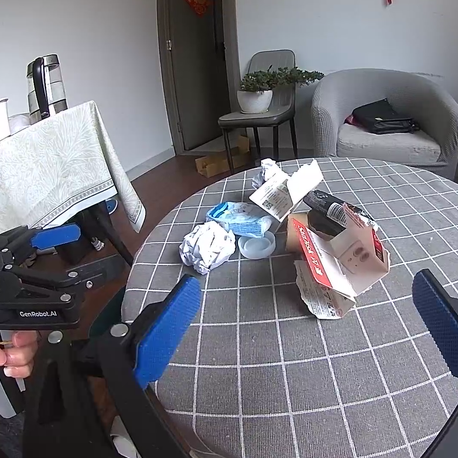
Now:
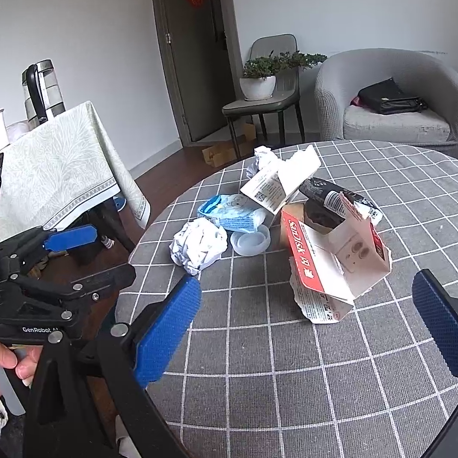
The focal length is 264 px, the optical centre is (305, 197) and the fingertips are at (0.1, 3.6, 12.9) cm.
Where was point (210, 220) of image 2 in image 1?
[219, 224]
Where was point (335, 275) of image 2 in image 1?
[339, 276]
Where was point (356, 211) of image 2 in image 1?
[359, 219]
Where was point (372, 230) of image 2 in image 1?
[373, 236]
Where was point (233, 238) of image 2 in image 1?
[240, 242]
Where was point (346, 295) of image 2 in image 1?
[350, 292]
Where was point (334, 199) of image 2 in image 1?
[337, 210]
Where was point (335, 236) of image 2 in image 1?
[337, 243]
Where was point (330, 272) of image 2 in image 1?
[335, 272]
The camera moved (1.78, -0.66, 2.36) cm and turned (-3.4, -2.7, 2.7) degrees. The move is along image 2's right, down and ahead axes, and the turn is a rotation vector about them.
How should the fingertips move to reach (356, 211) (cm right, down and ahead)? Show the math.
Match in image 1: (359, 219)
Lens distortion: small
With the camera's turn undone = (359, 219) rotated by (3.4, 2.7, -2.7) degrees = (373, 201)
Disparity in x = 373 − 356 = 17 px
Pixels from centre = 373 − 305 = 68 px
Depth = (focal length × move right − pixels from centre × move ahead) / disparity = (264 × 1.78 − 68 × 2.36) / 17 = (469.92 − 160.48) / 17 = 309.44 / 17 = 18.2 cm
Right of the camera = (x − centre x) × depth / focal length = (356 − 305) × 18.2 / 264 = 3.5 cm
Down from the camera = (y − centre y) × depth / focal length = (211 − 197) × 18.2 / 264 = 1.0 cm
From the fingertips = (right, down, depth) − fingertips = (3.5, 1.0, 18.2) − (0.1, 3.6, 12.9) = (3.4, -2.6, 5.3) cm
Is that point where the fingertips would close? no
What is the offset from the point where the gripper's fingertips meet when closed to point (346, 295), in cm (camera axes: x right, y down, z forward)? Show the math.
Match in image 1: (350, 292)
Lens distortion: small
With the camera's turn undone = (350, 292) rotated by (3.4, 2.7, -2.7) degrees = (366, 273)
Disparity in y = 273 − 295 = -22 px
Pixels from centre = 273 − 197 = 76 px
Depth = (focal length × move down − pixels from centre × move ahead) / disparity = (264 × (-0.66) − 76 × 2.36) / (-22) = (-174.24 − 179.36) / (-22) = -353.6 / (-22) = 16.1 cm
Right of the camera ≈ 2.6 cm
Down from the camera ≈ 6.3 cm
From the fingertips = (right, down, depth) − fingertips = (2.6, 6.3, 16.1) − (0.1, 3.6, 12.9) = (2.5, 2.7, 3.2) cm
Is that point where the fingertips would close? no
